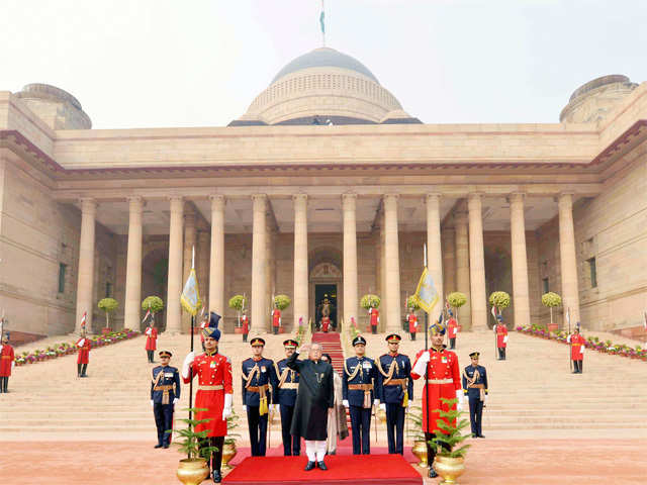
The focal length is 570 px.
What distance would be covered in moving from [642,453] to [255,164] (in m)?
26.8

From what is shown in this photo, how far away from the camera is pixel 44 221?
33.7 m

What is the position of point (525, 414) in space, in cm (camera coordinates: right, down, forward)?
(554, 474, 1577)

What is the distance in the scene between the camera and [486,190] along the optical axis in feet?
115

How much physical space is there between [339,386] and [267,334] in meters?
22.4

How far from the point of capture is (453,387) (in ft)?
30.5

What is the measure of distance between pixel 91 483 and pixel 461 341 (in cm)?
2282

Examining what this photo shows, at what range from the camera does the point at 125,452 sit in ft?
36.8

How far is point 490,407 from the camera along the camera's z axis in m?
16.2

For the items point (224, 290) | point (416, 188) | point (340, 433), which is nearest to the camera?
point (340, 433)

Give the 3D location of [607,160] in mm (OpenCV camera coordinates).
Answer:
(16170, -4698, 32719)

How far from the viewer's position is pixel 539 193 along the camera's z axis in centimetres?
3494

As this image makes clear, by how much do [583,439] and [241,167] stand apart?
82.9 ft

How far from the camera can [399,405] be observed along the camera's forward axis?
9.67m

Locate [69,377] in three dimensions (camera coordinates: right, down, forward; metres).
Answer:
(-9.24, 4.91, 20.86)

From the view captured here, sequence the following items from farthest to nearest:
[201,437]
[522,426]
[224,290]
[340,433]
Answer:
[224,290]
[522,426]
[340,433]
[201,437]

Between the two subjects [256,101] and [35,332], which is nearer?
[35,332]

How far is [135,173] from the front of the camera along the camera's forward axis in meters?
34.7

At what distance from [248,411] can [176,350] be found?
18751mm

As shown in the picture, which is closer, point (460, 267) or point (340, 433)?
point (340, 433)

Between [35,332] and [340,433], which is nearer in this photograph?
[340,433]

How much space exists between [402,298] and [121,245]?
22.6m

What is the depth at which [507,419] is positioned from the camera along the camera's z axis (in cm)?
1544
